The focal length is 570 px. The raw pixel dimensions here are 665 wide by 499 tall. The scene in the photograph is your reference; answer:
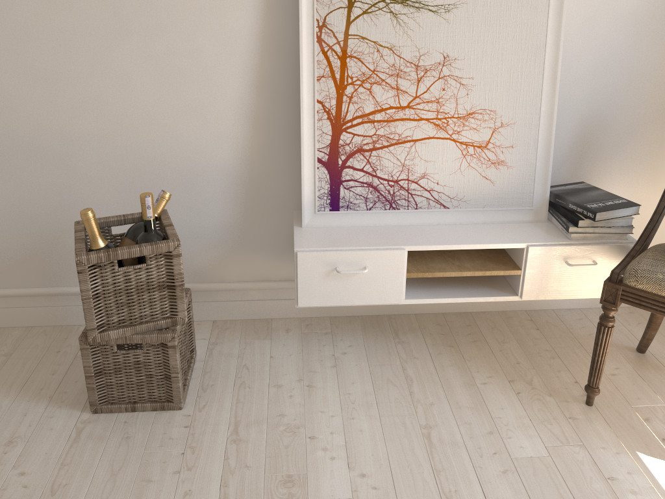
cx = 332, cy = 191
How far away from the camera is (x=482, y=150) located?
6.34 feet

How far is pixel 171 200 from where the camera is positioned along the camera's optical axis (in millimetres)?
2043

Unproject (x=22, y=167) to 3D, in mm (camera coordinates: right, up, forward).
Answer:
(-1064, 82, 1965)

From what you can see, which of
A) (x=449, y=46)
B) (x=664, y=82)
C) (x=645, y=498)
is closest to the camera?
(x=645, y=498)

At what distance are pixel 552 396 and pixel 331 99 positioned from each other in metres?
1.18

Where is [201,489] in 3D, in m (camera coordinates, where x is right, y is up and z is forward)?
(-0.33, -0.76, 1.47)

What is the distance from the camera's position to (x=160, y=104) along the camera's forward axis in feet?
6.32

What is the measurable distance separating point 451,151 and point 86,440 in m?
1.41

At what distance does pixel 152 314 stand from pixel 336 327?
75 centimetres

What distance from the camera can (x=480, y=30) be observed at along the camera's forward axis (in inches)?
72.4

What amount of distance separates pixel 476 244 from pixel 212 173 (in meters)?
0.93

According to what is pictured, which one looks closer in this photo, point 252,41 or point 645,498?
point 645,498

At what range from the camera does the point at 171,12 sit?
1.83m

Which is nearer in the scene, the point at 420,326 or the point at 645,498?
the point at 645,498

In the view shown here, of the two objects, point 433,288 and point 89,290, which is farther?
point 433,288

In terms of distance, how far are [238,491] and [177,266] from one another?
24.0 inches

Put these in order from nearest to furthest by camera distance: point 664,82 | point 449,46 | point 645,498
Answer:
point 645,498 → point 449,46 → point 664,82

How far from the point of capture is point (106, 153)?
1970 mm

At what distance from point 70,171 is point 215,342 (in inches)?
31.0

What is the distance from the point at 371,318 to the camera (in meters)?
2.23

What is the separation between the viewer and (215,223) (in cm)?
208

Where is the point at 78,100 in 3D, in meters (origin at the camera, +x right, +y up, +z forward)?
(-0.84, 0.30, 1.90)

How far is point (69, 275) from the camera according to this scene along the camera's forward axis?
2.11 metres
